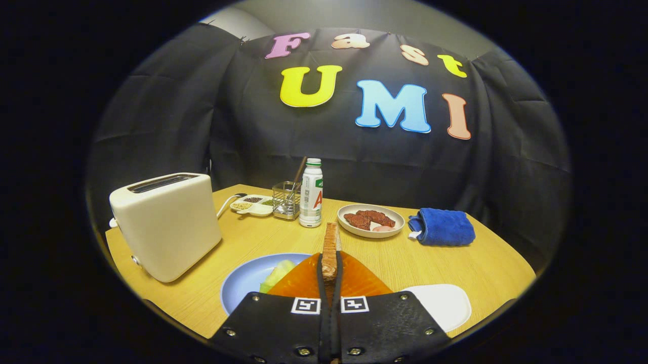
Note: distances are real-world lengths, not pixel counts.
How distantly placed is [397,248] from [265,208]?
0.406 metres

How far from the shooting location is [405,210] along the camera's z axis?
24.04 inches

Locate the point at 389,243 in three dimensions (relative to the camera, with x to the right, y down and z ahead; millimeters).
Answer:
(150, 158, 378)

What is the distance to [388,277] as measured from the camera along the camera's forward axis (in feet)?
0.842

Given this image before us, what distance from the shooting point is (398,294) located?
62mm

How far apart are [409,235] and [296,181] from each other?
1.272 ft

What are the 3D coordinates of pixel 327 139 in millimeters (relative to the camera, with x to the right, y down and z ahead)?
(-6, -252, 708)

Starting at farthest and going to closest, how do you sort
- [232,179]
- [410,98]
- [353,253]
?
[232,179] > [410,98] > [353,253]

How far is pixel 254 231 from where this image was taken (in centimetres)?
38.3

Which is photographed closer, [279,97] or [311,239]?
[311,239]

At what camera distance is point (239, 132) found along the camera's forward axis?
75.0cm

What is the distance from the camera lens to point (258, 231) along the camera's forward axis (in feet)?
1.263

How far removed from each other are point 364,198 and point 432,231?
1.352 ft

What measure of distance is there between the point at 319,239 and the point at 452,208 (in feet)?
2.344

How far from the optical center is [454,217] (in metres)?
0.380

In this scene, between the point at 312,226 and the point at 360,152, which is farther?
the point at 360,152

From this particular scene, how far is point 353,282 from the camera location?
0.088 metres

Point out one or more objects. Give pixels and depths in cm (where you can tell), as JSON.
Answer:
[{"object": "white divided condiment dish", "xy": [251, 205], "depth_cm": 49.9}, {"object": "folded blue towel", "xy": [443, 227], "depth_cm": 35.1}, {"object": "round pale blue plate", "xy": [248, 275], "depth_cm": 21.0}, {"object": "clear square holder", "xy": [286, 200]}, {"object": "light wooden table", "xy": [264, 237], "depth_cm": 36.2}, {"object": "white tray", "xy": [445, 304]}]
